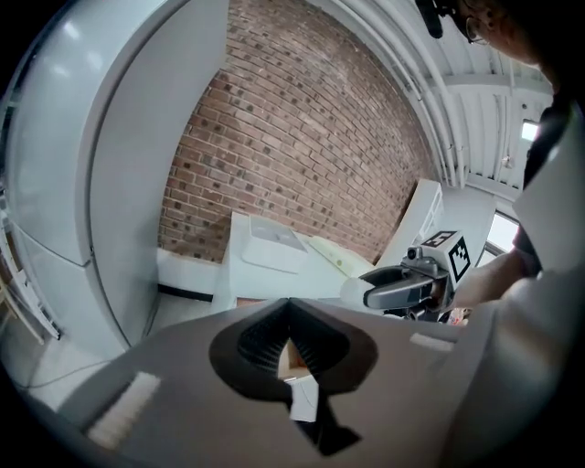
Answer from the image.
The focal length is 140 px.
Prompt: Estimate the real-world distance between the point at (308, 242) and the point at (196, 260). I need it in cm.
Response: about 74.6 centimetres

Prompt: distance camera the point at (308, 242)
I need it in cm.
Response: about 87.4 centimetres

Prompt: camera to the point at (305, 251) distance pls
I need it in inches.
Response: about 17.4 inches

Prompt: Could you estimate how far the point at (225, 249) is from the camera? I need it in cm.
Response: about 86.6 centimetres

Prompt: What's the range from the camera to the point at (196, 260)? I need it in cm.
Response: about 81.1 centimetres

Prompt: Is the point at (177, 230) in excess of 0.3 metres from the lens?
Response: yes

